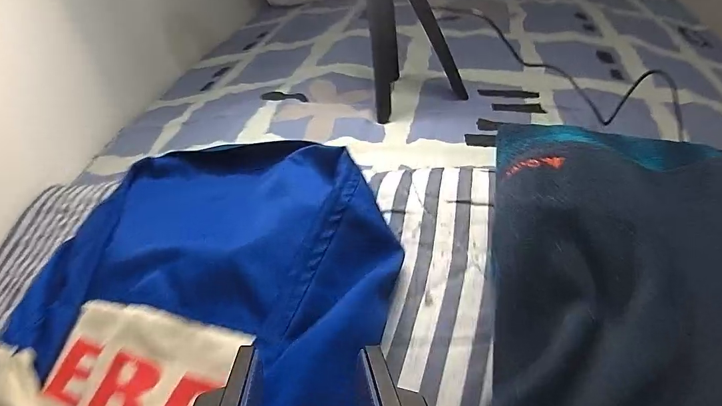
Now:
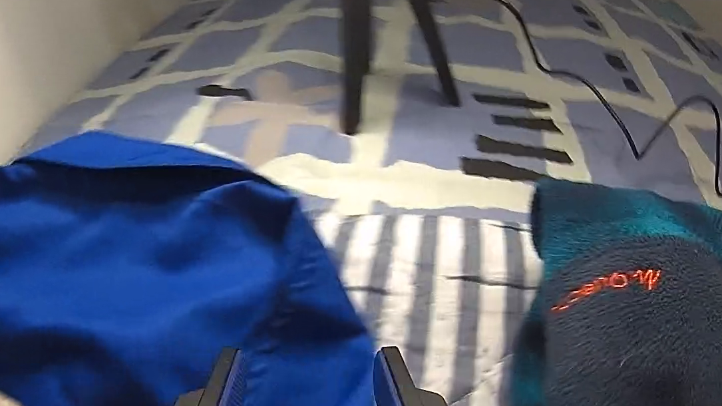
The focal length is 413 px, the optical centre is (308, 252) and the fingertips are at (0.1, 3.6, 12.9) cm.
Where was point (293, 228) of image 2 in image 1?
[341, 162]
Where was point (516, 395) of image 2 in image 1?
[493, 273]
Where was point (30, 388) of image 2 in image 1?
[136, 289]
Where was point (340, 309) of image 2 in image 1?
[375, 217]
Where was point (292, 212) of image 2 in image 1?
[340, 155]
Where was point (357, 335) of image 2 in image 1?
[386, 244]
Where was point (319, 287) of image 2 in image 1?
[360, 197]
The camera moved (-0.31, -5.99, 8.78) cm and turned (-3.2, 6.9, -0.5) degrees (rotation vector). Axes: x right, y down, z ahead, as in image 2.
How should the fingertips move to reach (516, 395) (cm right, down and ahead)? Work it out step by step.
Same point in image 1: (493, 273)
Lens distortion: too large to triangulate
Depth: about 14.1 cm
Right of the camera: about 8.2 cm
Down from the camera: about 5.7 cm
From the fingertips = (right, down, depth) - fingertips = (8.2, 5.7, 14.1) - (0.1, 3.6, 12.9) = (8.1, 2.1, 1.2) cm
Would the fingertips close on that exact spot? no
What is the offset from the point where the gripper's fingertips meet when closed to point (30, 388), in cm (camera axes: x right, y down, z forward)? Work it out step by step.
Same point in image 1: (136, 289)
Lens distortion: too large to triangulate
Depth: about 16.9 cm
Right of the camera: about -14.3 cm
Down from the camera: about 7.0 cm
From the fingertips = (right, down, depth) - fingertips = (-14.3, 7.0, 16.9) - (0.1, 3.6, 12.9) = (-14.4, 3.4, 4.0) cm
Would the fingertips close on that exact spot? no
